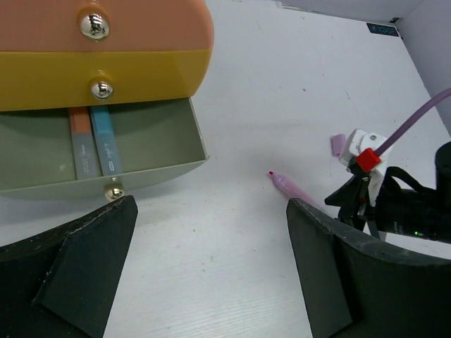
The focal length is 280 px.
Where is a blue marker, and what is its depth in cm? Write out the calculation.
Location: (106, 141)
Edge pixels: (96, 142), (114, 138)
Span in pixels = sqrt((114 - 96)^2 + (142 - 138)^2) = 18 px
Actual span: about 2.2 cm
Depth = focal length * actual span / span in pixels = 280 * 2.2 / 18 = 34.2 cm
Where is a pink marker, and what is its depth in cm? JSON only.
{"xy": [280, 181], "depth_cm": 44.7}
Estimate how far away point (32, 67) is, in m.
0.231
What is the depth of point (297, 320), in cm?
38.9
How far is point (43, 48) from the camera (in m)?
0.218
